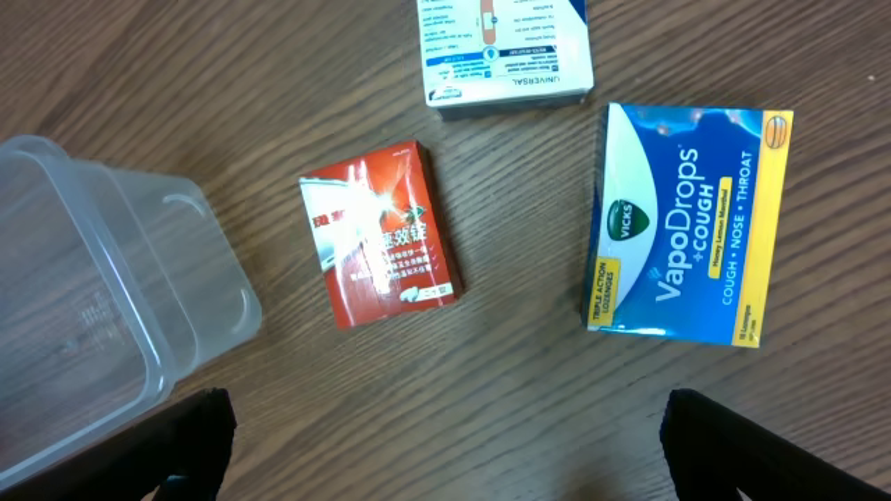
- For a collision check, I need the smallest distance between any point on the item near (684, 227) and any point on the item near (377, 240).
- ~6.4 cm
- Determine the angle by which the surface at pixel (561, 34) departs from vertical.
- ~86°
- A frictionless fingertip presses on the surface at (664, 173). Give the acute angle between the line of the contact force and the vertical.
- ~3°
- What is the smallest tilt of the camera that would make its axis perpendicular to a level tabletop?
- ~12°
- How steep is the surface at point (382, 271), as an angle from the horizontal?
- ~2°
